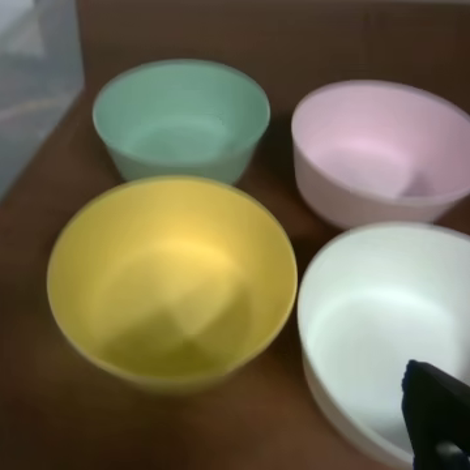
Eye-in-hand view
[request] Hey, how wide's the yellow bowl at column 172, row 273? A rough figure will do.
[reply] 12 cm
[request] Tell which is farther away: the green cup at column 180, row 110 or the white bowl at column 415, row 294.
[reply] the green cup
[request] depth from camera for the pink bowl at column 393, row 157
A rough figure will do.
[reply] 32 cm
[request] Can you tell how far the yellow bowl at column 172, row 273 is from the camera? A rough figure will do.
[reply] 26 cm
